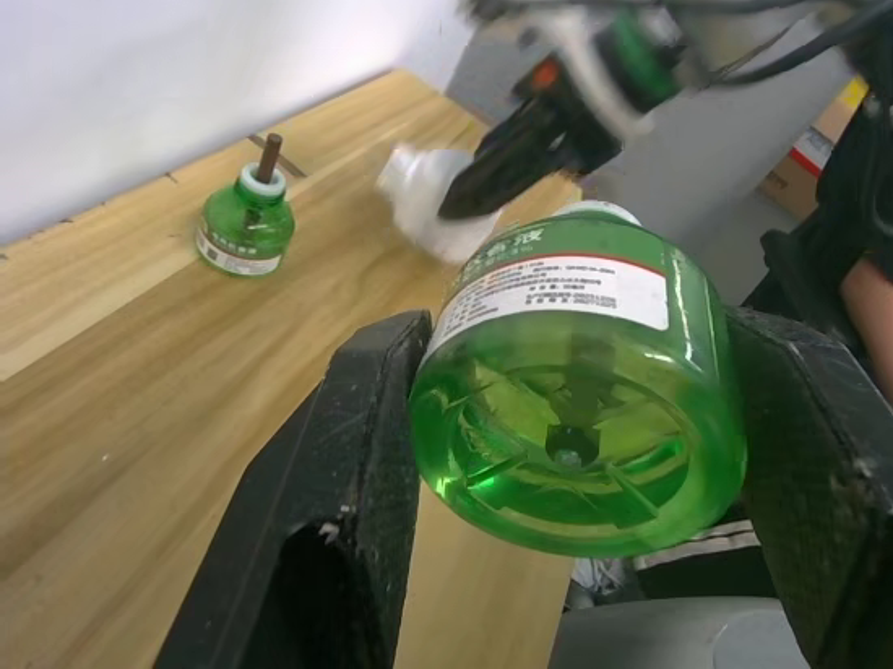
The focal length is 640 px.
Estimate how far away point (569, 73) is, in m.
0.294
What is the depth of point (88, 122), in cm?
28.4
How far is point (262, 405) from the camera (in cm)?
28.1
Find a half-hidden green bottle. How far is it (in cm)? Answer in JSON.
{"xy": [575, 400], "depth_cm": 8.0}
